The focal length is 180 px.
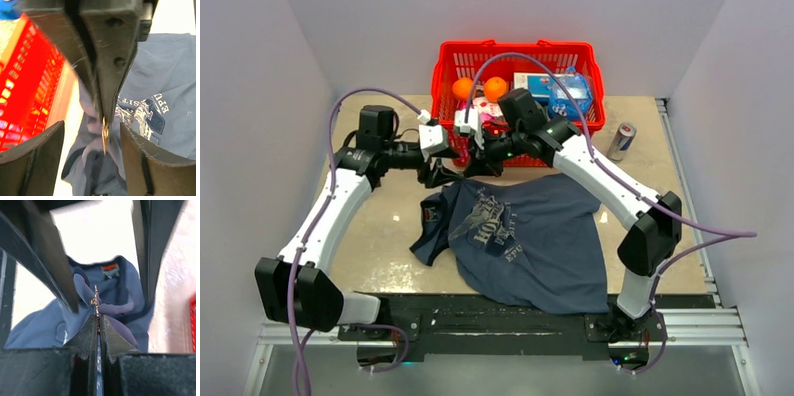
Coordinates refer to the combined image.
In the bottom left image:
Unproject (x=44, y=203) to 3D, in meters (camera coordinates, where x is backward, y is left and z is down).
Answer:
(-0.117, 0.035, -0.063)

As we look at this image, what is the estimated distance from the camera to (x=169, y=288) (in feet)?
1.287

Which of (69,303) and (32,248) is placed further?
(69,303)

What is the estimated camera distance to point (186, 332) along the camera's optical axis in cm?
37.3

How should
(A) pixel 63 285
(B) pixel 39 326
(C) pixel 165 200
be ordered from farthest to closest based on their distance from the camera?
(B) pixel 39 326 → (A) pixel 63 285 → (C) pixel 165 200

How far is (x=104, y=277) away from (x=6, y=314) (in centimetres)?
23.8

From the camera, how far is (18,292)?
412mm

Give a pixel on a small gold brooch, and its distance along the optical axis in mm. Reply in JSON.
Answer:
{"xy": [96, 303], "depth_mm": 141}

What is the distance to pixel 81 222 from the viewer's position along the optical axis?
17.10 inches

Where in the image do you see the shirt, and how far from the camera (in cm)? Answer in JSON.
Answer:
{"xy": [43, 321], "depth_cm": 35.7}

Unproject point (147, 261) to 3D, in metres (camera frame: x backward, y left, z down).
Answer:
(-0.103, -0.029, -0.021)

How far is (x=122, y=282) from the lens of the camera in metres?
0.385

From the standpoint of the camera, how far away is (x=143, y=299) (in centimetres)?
37.2

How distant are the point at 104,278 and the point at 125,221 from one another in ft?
0.511

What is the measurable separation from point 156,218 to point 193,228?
40.9cm

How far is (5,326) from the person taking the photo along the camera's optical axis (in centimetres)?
40.0

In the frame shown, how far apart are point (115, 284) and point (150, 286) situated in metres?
0.274

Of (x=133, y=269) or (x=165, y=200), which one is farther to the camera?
(x=133, y=269)

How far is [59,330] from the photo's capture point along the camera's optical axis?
363mm
